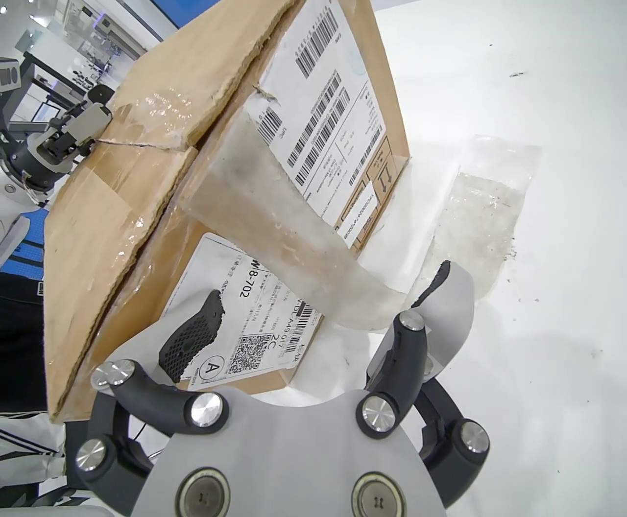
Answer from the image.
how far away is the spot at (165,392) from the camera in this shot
64 millimetres

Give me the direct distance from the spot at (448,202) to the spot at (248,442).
201 millimetres

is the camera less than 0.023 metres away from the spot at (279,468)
No

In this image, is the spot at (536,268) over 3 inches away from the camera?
Yes

